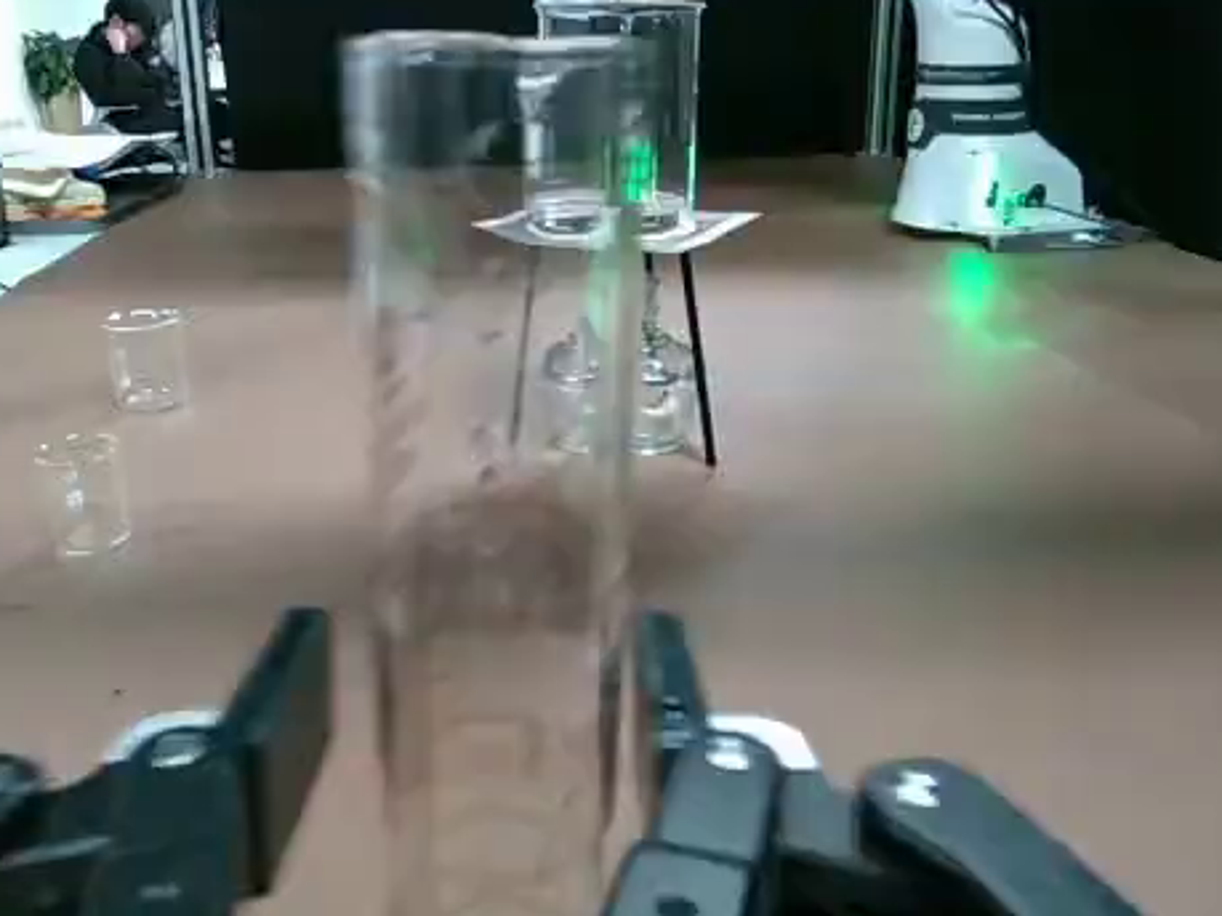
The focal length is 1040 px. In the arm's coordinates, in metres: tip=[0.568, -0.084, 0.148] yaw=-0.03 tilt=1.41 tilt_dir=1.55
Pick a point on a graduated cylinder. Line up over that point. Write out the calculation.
Graduated cylinder: at (485, 464)
Spot straight below the gripper: (485, 655)
Gap right in the picture ≈ 0.004 m
Gap up in the picture ≈ -0.025 m (measured parallel to the ground, though from here the point appears above the landing spot)
Picture right, in the arm's axes = (cos(yaw), sin(yaw)) = (cos(-0.03), sin(-0.03)) = (1.000, -0.030)
Picture up, in the arm's axes = (-sin(yaw), cos(yaw)) = (0.030, 1.000)
Move = gap right × picture right + gap up × picture up = 0.004 × (1.000, -0.030) + (-0.025) × (0.030, 1.000) = (0.003, -0.025) m
New position = tip + move = (0.568, -0.084) + (0.003, -0.025) = (0.571, -0.109) m
Distance to move = √(0.003² + (-0.025)²) = 0.025 m
Lined up before moving (within 0.02 m)? 0.025 ≥ 0.02, so no
